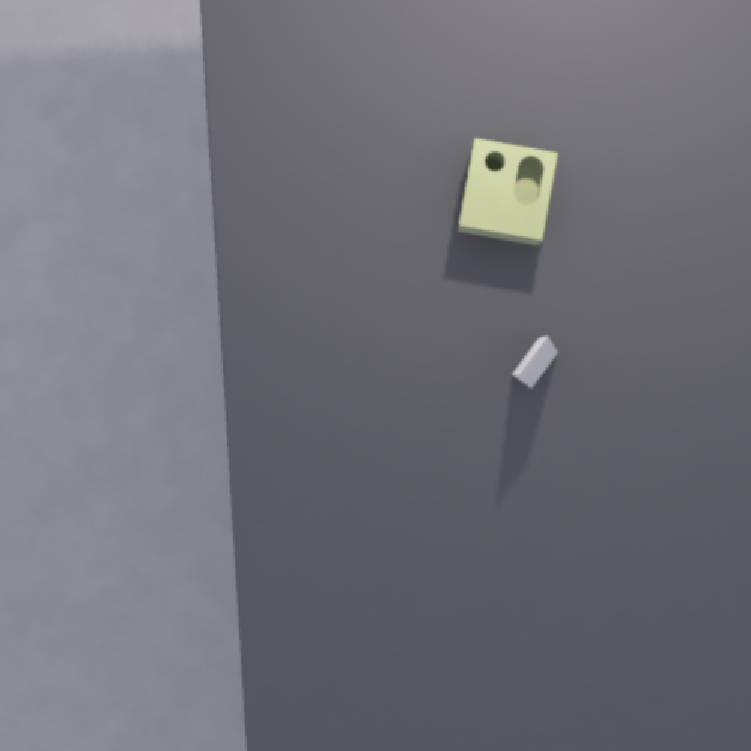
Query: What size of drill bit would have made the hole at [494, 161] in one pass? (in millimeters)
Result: 20
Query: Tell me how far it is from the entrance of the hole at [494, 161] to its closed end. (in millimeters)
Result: 36
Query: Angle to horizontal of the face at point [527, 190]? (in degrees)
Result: 0
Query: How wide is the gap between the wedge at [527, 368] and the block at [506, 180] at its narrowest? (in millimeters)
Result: 93
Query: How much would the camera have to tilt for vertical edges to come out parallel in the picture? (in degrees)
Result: 88
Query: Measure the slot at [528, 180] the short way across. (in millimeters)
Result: 25
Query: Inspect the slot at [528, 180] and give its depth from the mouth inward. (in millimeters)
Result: 21
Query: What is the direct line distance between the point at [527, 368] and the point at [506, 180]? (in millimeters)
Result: 185
